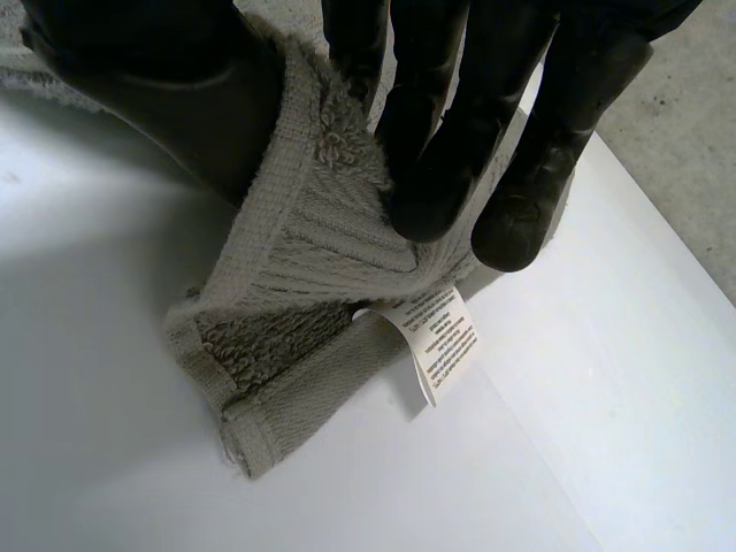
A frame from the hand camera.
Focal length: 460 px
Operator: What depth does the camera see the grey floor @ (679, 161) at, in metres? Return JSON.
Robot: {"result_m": 0.568}
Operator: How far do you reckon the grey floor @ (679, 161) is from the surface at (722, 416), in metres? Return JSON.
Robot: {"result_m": 0.372}
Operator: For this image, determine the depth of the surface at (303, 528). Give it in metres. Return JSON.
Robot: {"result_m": 0.115}
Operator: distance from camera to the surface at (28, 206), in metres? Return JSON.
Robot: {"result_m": 0.116}
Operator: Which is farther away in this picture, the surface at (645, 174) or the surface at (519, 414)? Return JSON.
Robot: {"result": "surface at (645, 174)"}
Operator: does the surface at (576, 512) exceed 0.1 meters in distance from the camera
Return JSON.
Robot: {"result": true}
